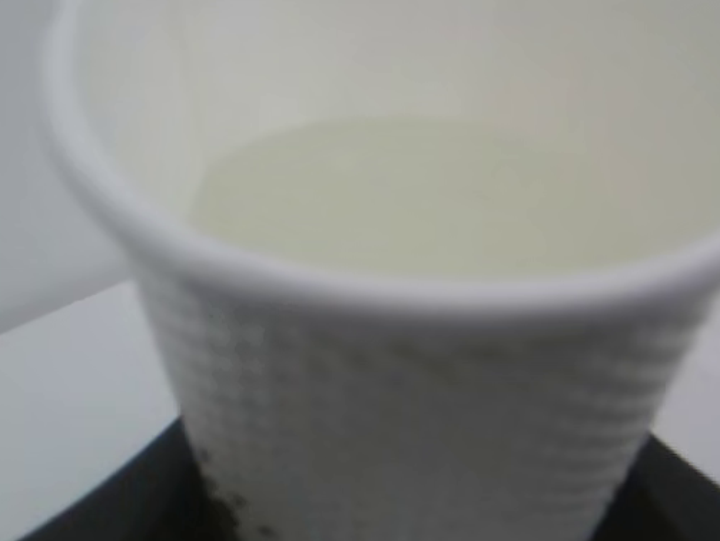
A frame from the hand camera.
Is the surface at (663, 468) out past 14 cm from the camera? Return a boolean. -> False
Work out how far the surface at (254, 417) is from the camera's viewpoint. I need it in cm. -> It's roughly 7.0 cm from the lens.
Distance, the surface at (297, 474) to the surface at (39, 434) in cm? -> It comes to 28.6 cm.
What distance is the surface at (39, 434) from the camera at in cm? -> The depth is 32.1 cm.
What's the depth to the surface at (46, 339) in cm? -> About 37.5 cm from the camera.
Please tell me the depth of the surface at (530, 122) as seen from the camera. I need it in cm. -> The camera is 11.7 cm from the surface at (530, 122).
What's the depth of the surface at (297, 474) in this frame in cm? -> 7.4 cm.
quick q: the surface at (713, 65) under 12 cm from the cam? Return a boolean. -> True
